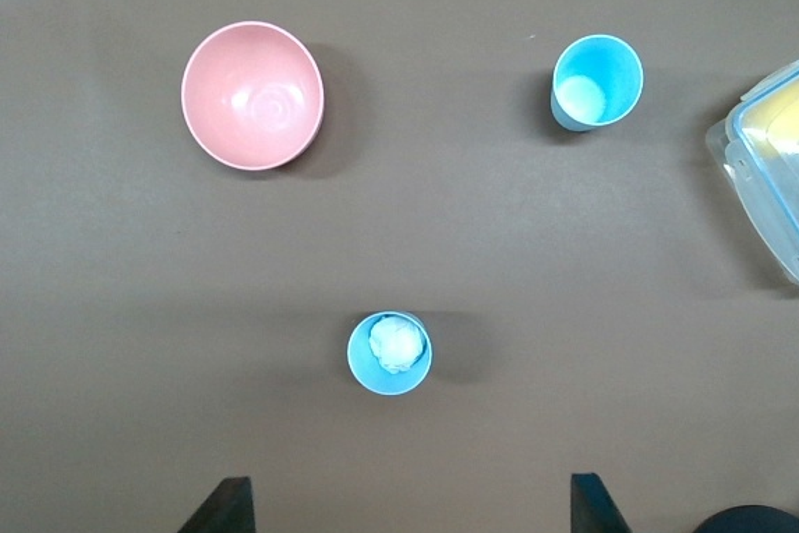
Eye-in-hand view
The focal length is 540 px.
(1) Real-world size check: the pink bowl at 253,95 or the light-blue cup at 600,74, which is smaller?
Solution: the light-blue cup
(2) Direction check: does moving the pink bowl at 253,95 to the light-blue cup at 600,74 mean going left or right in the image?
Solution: right
